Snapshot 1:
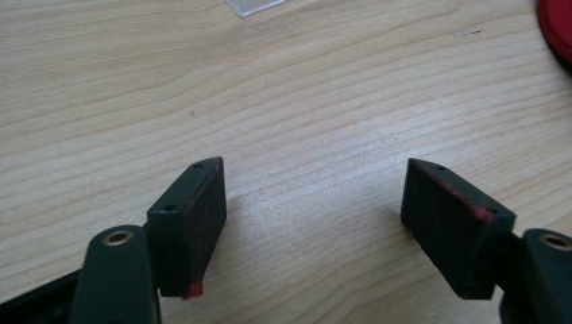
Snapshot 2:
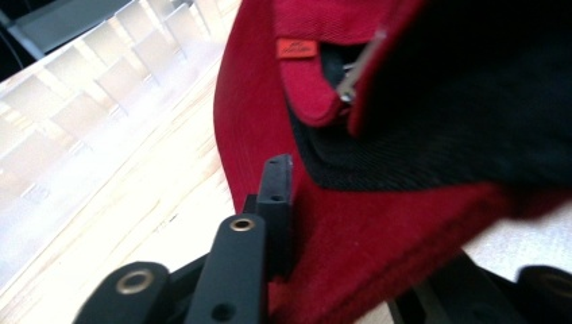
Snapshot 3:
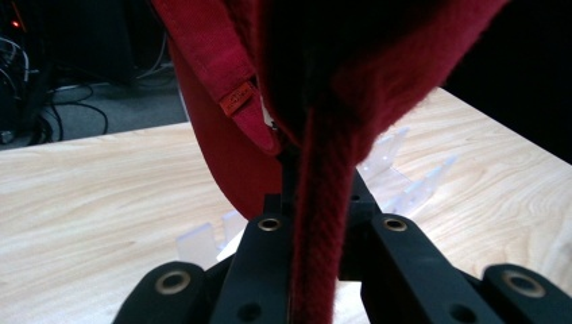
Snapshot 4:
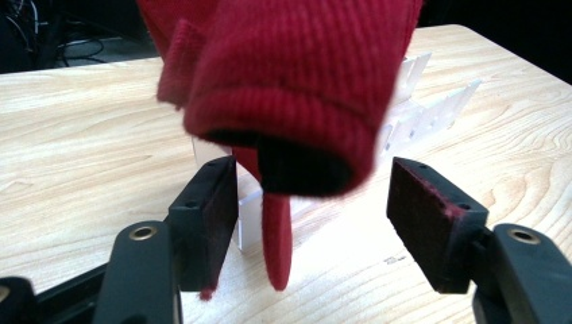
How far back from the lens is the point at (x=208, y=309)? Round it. 8 in.
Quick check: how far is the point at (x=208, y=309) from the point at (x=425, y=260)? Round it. 6 in or so.
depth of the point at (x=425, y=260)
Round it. It's roughly 3 in from the lens.
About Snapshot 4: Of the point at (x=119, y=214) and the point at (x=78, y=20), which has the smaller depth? The point at (x=119, y=214) is closest.
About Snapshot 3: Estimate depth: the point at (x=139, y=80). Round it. Estimated at 67 in.
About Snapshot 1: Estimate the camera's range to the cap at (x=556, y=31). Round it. Maybe 6 in.
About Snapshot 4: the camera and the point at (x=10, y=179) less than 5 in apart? no
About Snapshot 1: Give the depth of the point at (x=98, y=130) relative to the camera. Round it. 5 in or so.
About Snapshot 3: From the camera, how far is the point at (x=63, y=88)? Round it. 61 in.
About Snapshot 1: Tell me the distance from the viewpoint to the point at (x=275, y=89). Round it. Somewhere near 5 in.
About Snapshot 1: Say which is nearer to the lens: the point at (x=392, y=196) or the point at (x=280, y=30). It looks like the point at (x=392, y=196) is nearer.
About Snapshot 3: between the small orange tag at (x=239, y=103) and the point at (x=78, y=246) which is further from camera The point at (x=78, y=246).
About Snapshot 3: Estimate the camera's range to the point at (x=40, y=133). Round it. The depth is 50 in.
